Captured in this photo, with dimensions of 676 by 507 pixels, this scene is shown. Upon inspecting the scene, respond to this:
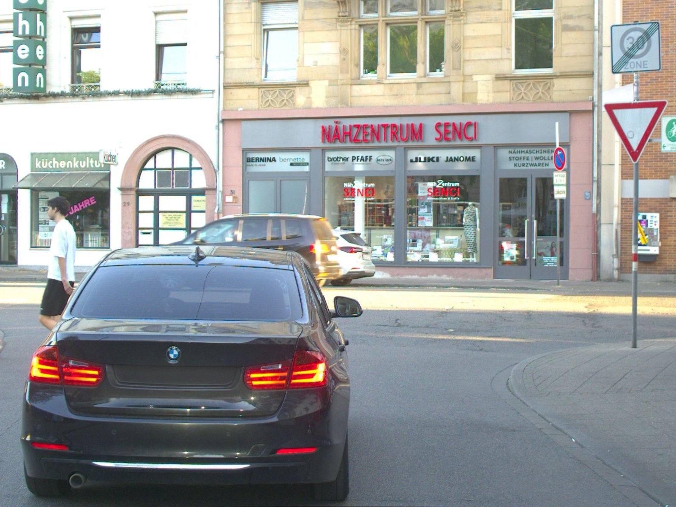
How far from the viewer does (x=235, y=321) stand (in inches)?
293

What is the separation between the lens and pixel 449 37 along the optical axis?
44.8m

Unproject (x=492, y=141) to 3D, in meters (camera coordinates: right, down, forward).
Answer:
(4.09, -2.96, 38.42)

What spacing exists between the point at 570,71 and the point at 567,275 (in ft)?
17.3

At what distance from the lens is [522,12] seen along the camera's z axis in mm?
38242

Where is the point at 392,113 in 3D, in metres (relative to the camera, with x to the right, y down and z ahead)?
(1.49, -3.77, 39.28)

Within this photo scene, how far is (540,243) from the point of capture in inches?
1499

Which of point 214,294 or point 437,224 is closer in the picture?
point 214,294

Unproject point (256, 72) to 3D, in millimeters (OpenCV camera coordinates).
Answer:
(-2317, -5102, 40894)

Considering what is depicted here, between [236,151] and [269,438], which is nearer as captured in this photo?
[269,438]

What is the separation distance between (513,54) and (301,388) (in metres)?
31.9

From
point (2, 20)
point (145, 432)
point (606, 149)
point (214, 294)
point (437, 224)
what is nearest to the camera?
point (145, 432)

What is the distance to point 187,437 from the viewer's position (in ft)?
23.3

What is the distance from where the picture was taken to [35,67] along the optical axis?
42222 millimetres

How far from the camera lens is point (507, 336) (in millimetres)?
19871

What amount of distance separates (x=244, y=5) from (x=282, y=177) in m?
5.00

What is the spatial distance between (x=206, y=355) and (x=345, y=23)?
110 feet

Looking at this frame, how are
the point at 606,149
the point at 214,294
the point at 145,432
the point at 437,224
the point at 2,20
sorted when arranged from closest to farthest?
1. the point at 145,432
2. the point at 214,294
3. the point at 606,149
4. the point at 437,224
5. the point at 2,20

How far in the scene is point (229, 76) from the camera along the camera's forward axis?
1621 inches

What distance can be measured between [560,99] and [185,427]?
31.9m

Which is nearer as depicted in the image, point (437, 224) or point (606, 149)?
point (606, 149)

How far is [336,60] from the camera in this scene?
40.1m

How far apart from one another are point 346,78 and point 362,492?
3203 cm
